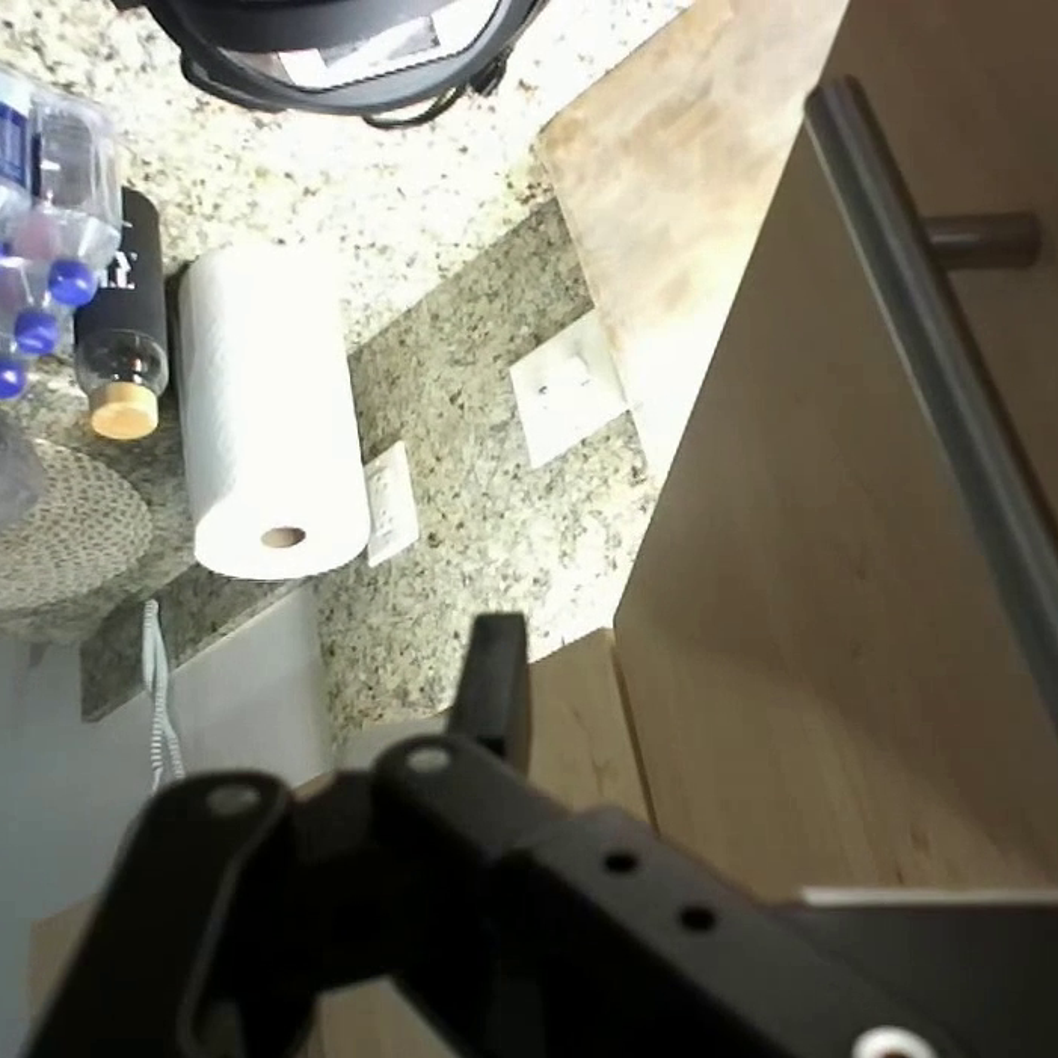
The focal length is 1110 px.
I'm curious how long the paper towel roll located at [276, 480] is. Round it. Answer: approximately 32cm
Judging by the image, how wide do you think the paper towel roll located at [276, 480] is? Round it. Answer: approximately 15cm
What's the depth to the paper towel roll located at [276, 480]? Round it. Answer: approximately 97cm
